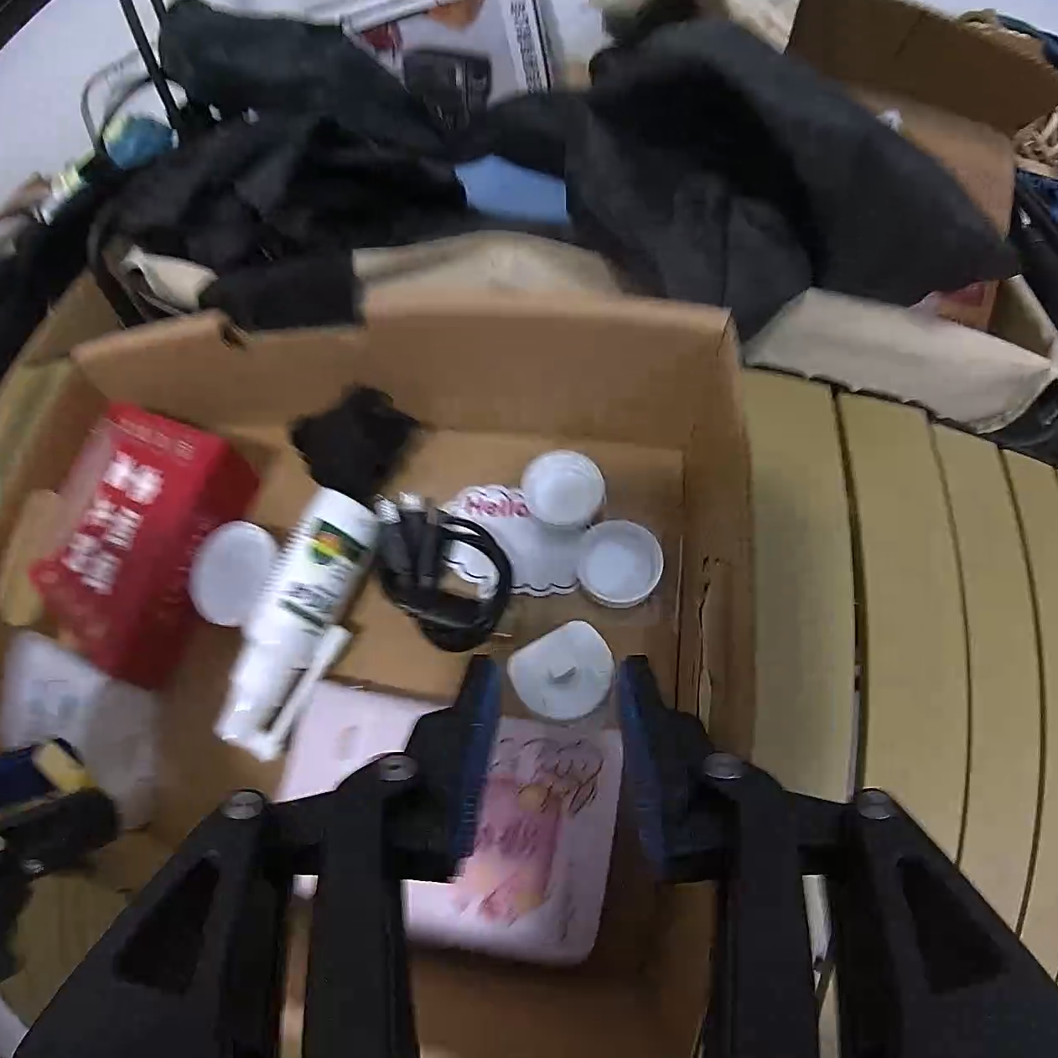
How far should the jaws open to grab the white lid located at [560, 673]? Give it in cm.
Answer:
Approximately 3 cm.
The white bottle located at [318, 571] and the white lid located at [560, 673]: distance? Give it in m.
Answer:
Best guess: 0.09 m.
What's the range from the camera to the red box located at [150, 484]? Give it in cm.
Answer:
I'd estimate 16 cm.
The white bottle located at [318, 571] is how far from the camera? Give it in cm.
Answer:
Roughly 16 cm.
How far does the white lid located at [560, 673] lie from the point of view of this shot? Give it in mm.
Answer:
Depth: 159 mm.
